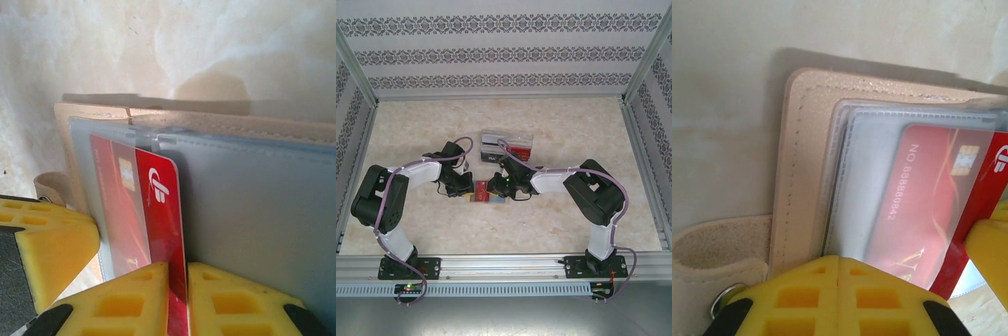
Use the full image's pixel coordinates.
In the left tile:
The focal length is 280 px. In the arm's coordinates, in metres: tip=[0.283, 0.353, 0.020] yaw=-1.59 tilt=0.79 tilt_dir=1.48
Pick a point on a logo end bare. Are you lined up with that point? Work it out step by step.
Logo end bare: pixel (157, 189)
Going straight down, the gripper lands at: (178, 274)
Gap right in the image ≈ -0.009 m
Gap up in the image ≈ 0.031 m
Image right, in the arm's axes = (cos(yaw), sin(yaw)) = (cos(-1.59), sin(-1.59)) = (-0.019, -1.000)
Image up, in the arm's axes = (-sin(yaw), cos(yaw)) = (1.000, -0.019)
Move = gap right × image right + gap up × image up = -0.009 × (-0.019, -1.000) + 0.031 × (1.000, -0.019) = (0.031, 0.008) m
Goal = tip + move = (0.283, 0.353) + (0.031, 0.008) = (0.314, 0.361) m
Length of the move = √(0.031² + 0.008²) = 0.032 m
Lined up (within 0.02 m)? 0.032 ≥ 0.02, so no
